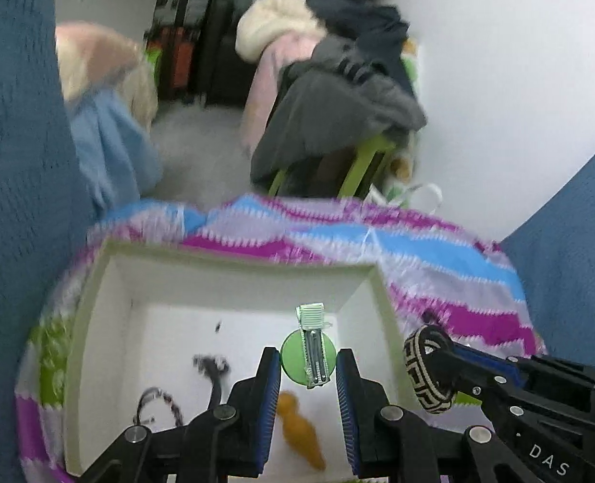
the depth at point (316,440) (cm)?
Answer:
23.0
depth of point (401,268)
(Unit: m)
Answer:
0.426
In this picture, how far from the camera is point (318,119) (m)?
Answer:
0.723
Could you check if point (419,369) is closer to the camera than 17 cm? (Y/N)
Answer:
Y
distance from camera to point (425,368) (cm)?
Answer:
12.5
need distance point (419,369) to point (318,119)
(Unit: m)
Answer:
0.708
